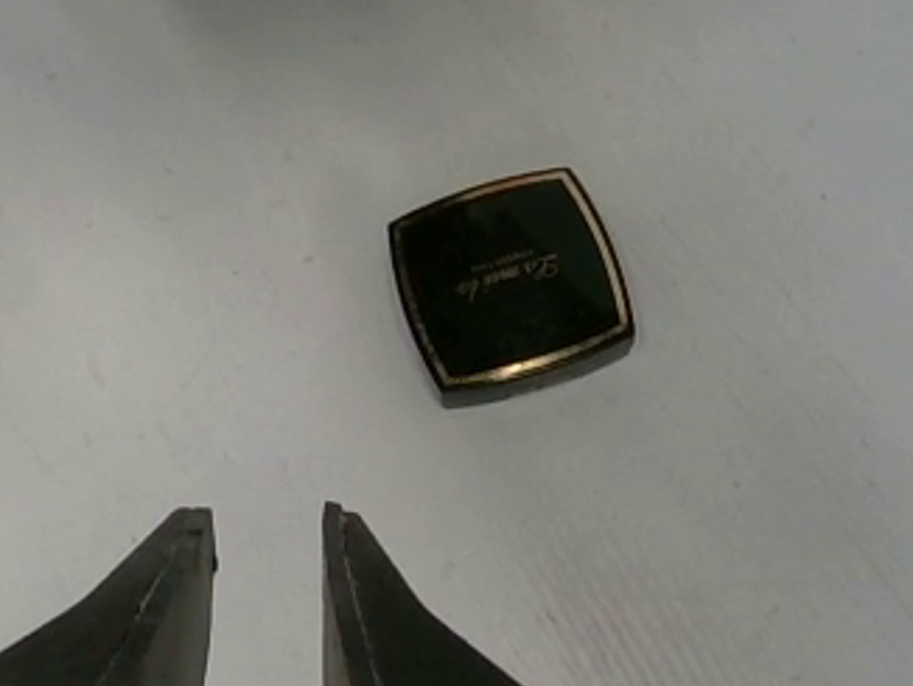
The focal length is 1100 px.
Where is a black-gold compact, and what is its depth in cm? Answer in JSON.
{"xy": [513, 289], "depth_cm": 33.8}
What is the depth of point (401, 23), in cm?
39.9
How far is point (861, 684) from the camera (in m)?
0.303
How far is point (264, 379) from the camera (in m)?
0.365
